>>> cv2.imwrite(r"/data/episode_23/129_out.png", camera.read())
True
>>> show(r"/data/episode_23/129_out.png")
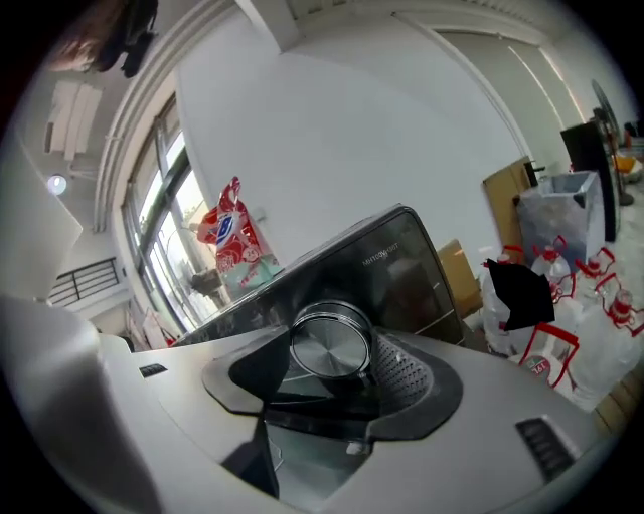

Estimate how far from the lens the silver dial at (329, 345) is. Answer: 108 millimeters
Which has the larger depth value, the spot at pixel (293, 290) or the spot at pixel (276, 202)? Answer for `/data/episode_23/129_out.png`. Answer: the spot at pixel (276, 202)
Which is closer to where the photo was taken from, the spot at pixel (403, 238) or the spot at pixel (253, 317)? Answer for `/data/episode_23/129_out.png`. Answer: the spot at pixel (403, 238)
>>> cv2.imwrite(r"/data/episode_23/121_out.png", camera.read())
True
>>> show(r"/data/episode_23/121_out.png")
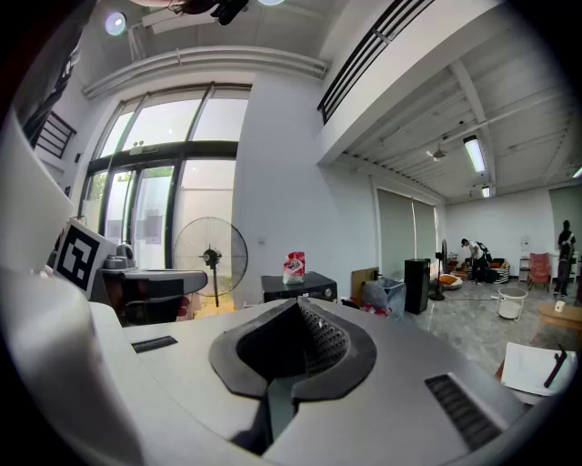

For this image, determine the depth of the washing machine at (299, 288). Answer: 995 millimeters
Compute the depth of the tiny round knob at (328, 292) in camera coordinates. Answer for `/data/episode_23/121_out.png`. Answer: 1028 millimeters
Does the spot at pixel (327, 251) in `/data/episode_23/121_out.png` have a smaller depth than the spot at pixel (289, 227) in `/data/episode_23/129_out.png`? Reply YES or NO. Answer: NO
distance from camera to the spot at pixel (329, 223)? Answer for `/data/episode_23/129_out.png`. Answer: 868 millimeters
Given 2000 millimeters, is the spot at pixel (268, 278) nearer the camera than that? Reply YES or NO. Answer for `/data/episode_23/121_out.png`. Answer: YES
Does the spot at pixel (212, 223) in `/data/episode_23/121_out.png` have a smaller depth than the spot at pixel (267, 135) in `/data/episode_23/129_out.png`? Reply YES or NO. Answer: NO
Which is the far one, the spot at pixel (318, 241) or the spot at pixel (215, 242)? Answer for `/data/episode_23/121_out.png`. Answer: the spot at pixel (318, 241)
